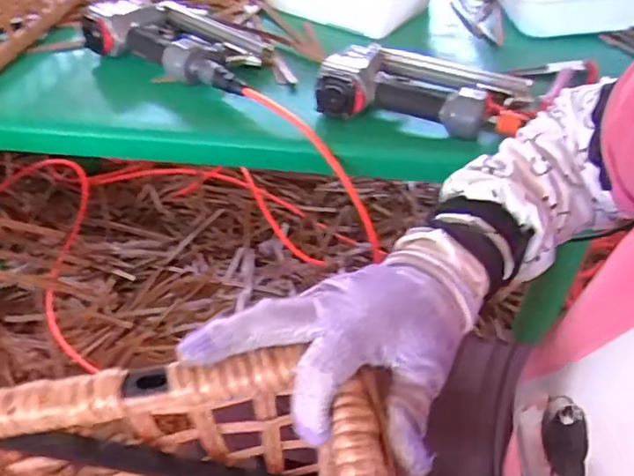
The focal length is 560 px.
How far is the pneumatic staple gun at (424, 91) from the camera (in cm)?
67.7
